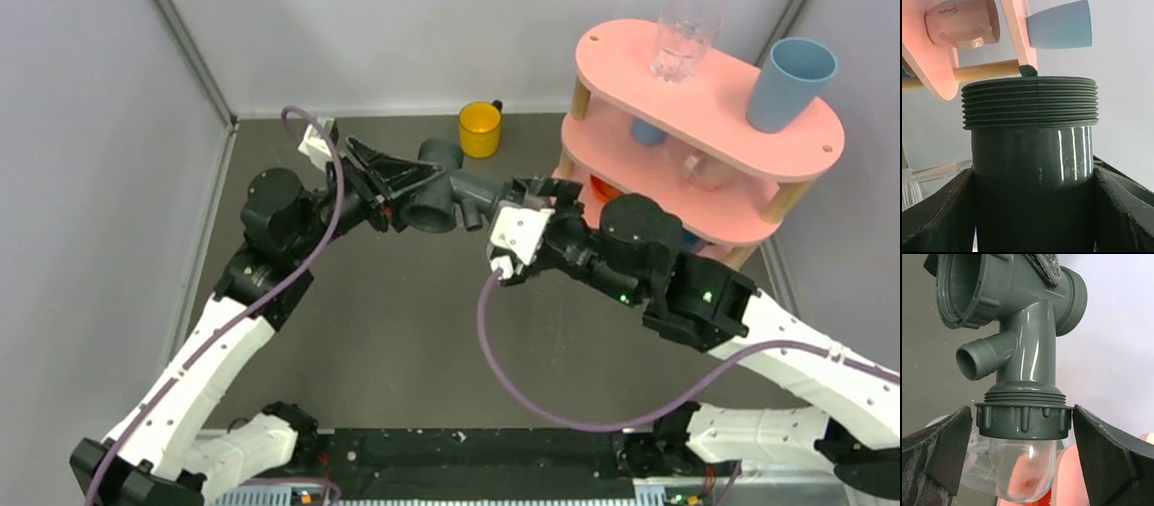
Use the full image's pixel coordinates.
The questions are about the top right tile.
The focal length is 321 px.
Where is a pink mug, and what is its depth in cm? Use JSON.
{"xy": [961, 20], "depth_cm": 51.3}
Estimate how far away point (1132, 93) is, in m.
0.757
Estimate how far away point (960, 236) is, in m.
0.106
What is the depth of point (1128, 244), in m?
0.087
